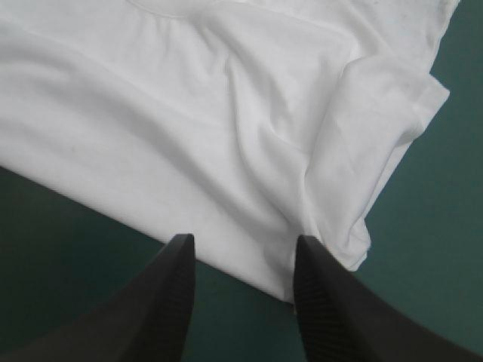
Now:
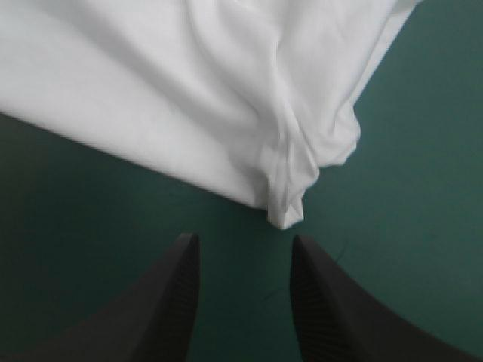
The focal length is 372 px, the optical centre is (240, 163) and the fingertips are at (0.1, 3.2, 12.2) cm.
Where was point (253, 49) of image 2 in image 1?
[287, 171]
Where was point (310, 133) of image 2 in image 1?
[330, 244]
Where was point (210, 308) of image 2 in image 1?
out of view
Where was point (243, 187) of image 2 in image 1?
[275, 282]
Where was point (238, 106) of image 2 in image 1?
[273, 215]
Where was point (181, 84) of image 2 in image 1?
[229, 194]
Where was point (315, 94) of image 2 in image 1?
[334, 214]
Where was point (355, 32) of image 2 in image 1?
[364, 167]
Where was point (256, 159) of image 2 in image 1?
[287, 260]
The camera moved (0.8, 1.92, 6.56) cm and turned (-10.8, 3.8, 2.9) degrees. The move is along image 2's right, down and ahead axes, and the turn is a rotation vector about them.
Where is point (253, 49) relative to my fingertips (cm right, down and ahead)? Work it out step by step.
In image 1: (287, 171)
Lens distortion: small
Without the rotation = (287, 171) rotated by (10.8, -3.8, -2.9) degrees = (261, 99)
Disparity in y = 99 − 49 = 50 px
Pixels from centre = 99 − 163 = -64 px
Depth = (focal length × move down − pixels from centre × move ahead) / disparity = (372 × 1.92 − (-64) × 6.56) / 50 = (714.24 − (-419.84)) / 50 = 1134.08 / 50 = 22.7 cm
Right of the camera = (x − centre x) × depth / focal length = (253 − 240) × 22.7 / 372 = 0.8 cm
Down from the camera = (y − centre y) × depth / focal length = (49 − 163) × 22.7 / 372 = -7.0 cm
Offset = (right, down, depth) − fingertips = (0.8, -7.0, 22.7) − (0.1, 3.2, 12.2) = (0.7, -10.2, 10.5) cm
If I closed now, would that point be between the fingertips? no
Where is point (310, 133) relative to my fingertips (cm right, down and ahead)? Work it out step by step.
In image 1: (330, 244)
Lens distortion: small
Without the rotation = (330, 244) rotated by (10.8, -3.8, -2.9) degrees = (305, 168)
Disparity in y = 168 − 133 = 35 px
Pixels from centre = 168 − 163 = 5 px
Depth = (focal length × move down − pixels from centre × move ahead) / disparity = (372 × 1.92 − 5 × 6.56) / 35 = (714.24 − 32.8) / 35 = 681.44 / 35 = 19.5 cm
Right of the camera = (x − centre x) × depth / focal length = (310 − 240) × 19.5 / 372 = 3.7 cm
Down from the camera = (y − centre y) × depth / focal length = (133 − 163) × 19.5 / 372 = -1.6 cm
Offset = (right, down, depth) − fingertips = (3.7, -1.6, 19.5) − (0.1, 3.2, 12.2) = (3.6, -4.8, 7.3) cm
If I closed now, would that point be between the fingertips? no
